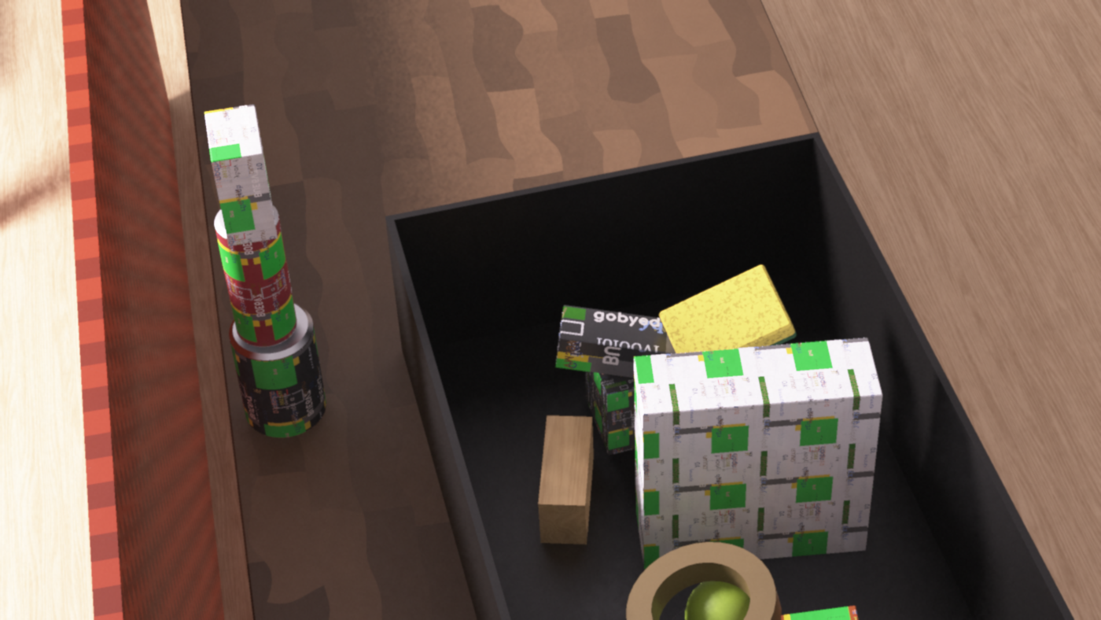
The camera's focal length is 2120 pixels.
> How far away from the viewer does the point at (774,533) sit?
5.8 ft
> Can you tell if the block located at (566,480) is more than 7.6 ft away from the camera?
no
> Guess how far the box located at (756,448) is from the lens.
5.5 ft
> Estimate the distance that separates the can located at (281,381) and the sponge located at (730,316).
1.3 ft
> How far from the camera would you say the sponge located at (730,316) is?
5.8 ft
